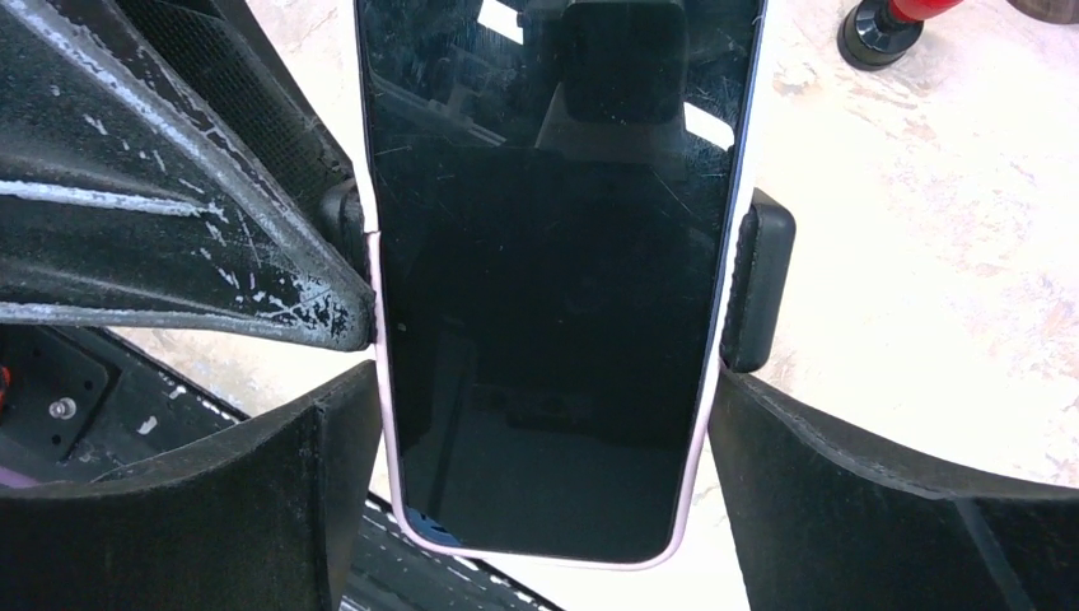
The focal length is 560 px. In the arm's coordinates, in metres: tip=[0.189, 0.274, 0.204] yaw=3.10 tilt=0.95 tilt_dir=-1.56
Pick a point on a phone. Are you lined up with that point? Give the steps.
Phone: at (556, 108)
Where the gripper would land if lowered vertically: (543, 370)
Gap right in the image ~ 0.007 m
Gap up in the image ~ 0.051 m
Image right, in the arm's axes = (cos(yaw), sin(yaw)) = (cos(3.10), sin(3.10)) = (-0.999, 0.042)
Image up, in the arm's axes = (-sin(yaw), cos(yaw)) = (-0.042, -0.999)
Move = gap right * image right + gap up * image up = 0.007 * (-0.999, 0.042) + 0.051 * (-0.042, -0.999) = (-0.009, -0.051) m
Target = tip + move = (0.189, 0.274) + (-0.009, -0.051) = (0.180, 0.223) m
Distance to move = sqrt((-0.009)**2 + (-0.051)**2) = 0.052 m
Lined up (within 0.02 m)? 0.052 >= 0.02, so no
